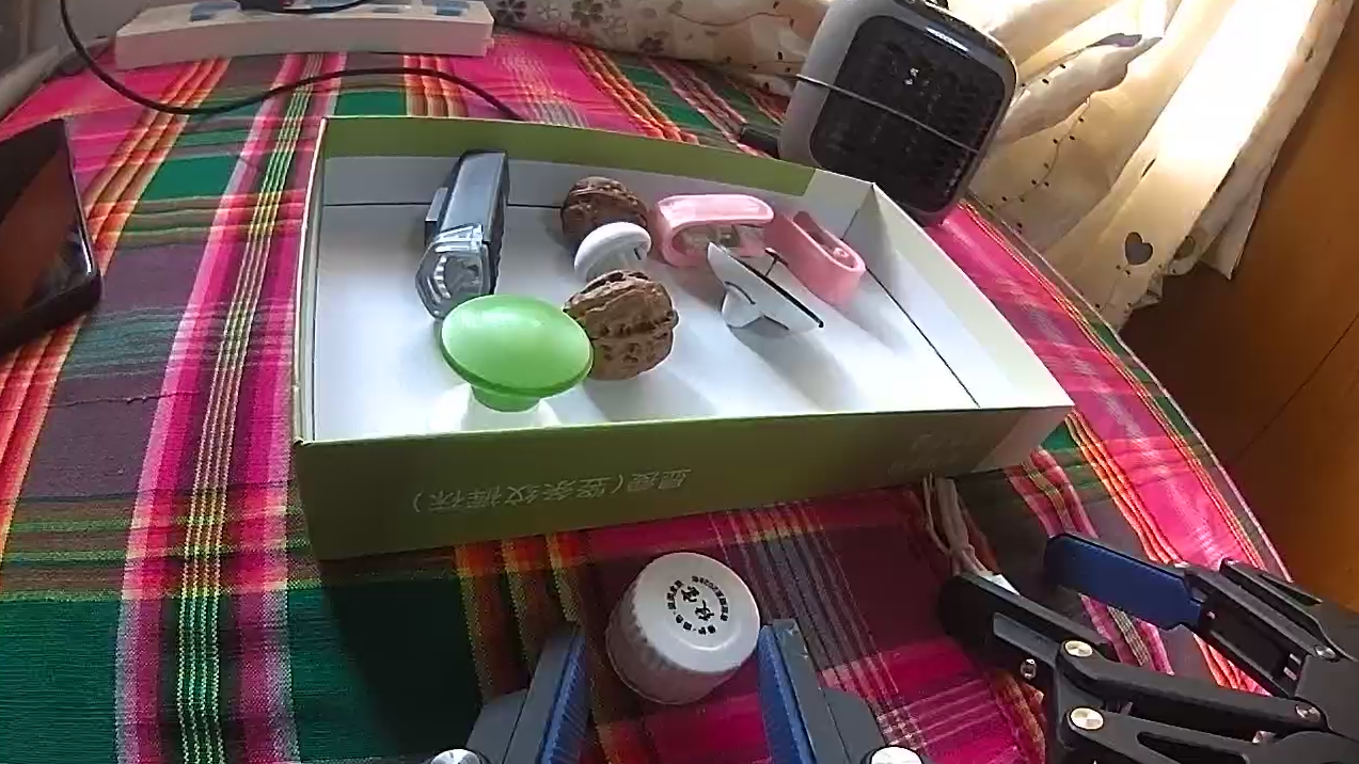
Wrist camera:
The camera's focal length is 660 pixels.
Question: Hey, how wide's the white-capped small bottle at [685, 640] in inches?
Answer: 1.0

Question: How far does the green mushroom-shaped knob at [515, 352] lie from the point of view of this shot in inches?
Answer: 5.1

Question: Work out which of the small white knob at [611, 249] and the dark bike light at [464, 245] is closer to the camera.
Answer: dark bike light

